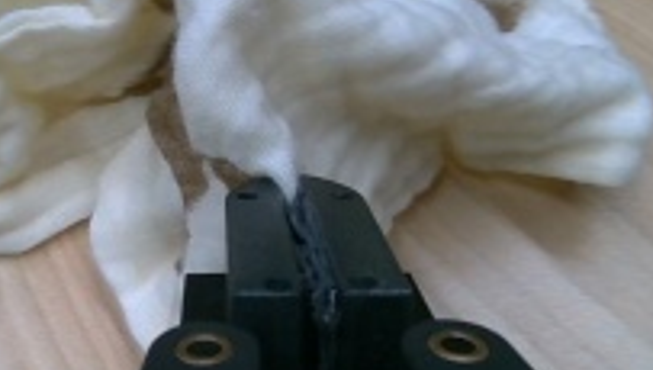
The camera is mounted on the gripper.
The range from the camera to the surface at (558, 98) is 12 centimetres.
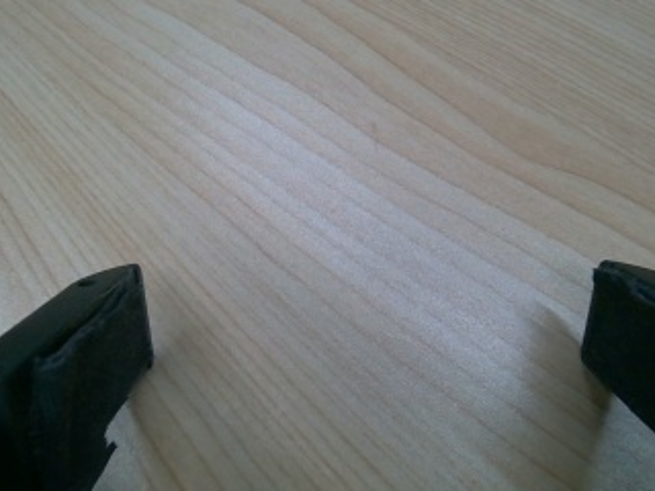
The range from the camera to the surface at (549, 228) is 11 centimetres.
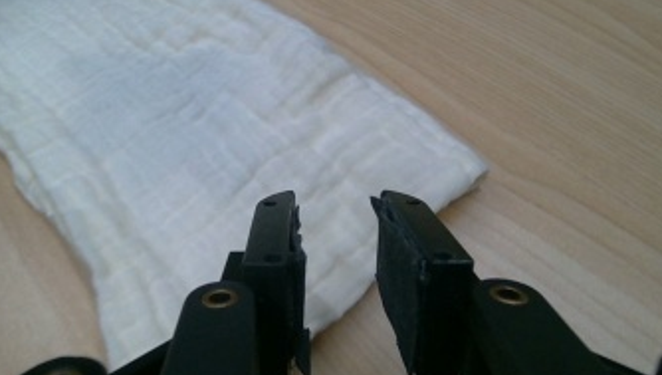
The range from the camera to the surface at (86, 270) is 15 centimetres.
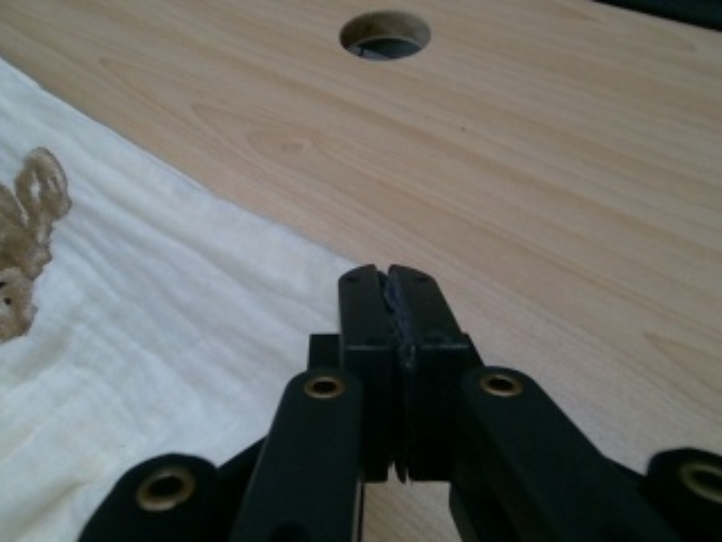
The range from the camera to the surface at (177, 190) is 21 centimetres.
